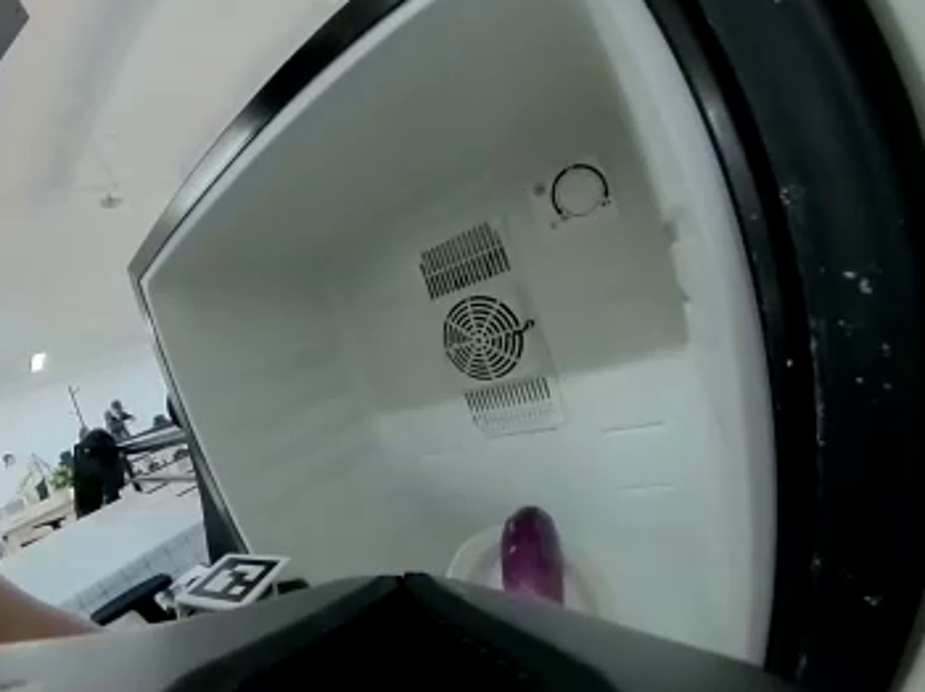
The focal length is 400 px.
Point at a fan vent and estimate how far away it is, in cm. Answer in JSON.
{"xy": [479, 331], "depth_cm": 36.8}
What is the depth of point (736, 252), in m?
0.079
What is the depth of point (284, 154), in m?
0.205
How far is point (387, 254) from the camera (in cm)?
39.1
